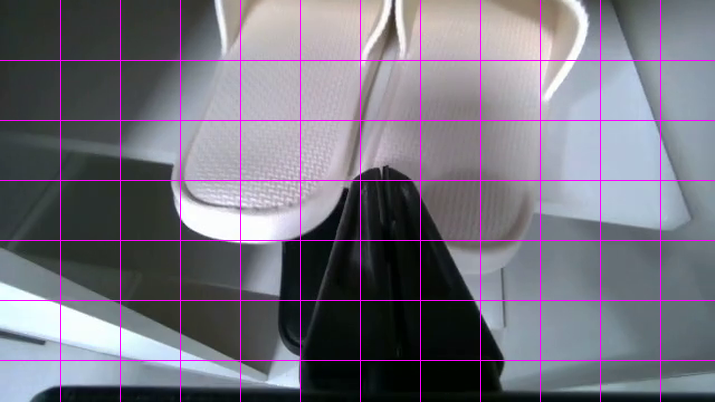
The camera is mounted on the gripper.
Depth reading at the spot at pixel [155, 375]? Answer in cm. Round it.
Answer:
about 65 cm
